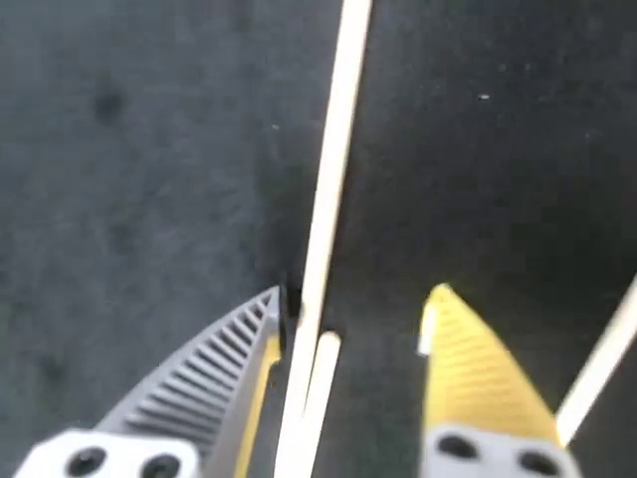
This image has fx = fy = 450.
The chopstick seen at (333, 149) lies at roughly 11 centimetres from the camera.
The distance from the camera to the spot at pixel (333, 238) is 12 centimetres.
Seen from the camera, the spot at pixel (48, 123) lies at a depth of 12 centimetres.
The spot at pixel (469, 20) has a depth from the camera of 10 centimetres.
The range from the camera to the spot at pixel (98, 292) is 13 centimetres.
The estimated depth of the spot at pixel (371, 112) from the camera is 11 centimetres.
